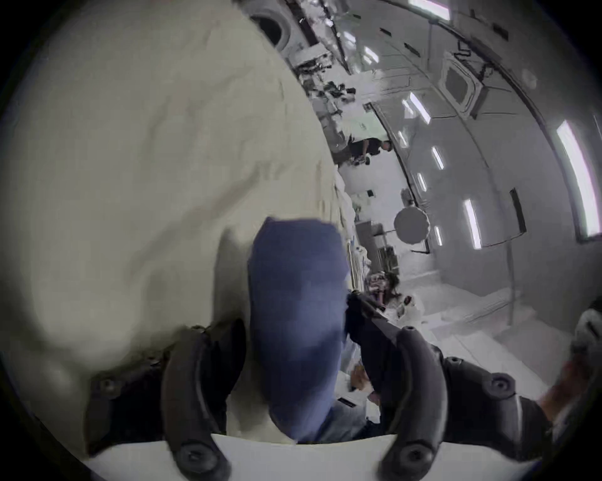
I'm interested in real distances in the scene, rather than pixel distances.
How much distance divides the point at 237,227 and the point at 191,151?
0.209ft

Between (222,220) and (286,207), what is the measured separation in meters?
0.11

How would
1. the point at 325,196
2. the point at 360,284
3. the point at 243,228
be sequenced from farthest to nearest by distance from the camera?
the point at 360,284
the point at 325,196
the point at 243,228

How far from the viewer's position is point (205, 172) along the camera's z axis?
101 mm

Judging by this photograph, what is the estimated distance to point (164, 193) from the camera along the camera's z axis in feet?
0.23

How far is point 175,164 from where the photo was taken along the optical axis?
0.257 feet

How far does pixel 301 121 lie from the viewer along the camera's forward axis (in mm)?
408

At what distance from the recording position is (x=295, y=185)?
0.847 feet

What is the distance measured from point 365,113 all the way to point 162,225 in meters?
6.27

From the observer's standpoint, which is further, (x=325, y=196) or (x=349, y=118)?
(x=349, y=118)

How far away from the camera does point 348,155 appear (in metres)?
3.79

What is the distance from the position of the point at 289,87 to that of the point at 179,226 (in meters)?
0.54

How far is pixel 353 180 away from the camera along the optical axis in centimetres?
464.3

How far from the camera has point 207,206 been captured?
0.10 m

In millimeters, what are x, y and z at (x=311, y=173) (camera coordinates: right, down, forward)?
(21, -146, 365)

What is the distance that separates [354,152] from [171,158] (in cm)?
437.9

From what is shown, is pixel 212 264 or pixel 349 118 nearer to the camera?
pixel 212 264

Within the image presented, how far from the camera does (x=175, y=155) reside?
0.255ft

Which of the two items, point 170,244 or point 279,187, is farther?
point 279,187

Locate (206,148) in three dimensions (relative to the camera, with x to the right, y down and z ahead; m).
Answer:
(-0.066, -0.064, 0.102)

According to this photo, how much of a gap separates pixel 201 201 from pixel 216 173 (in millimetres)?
28

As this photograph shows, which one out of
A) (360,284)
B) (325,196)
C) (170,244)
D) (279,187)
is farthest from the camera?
(360,284)

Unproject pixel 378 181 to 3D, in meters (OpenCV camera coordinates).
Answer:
(2.160, -1.660, 4.496)
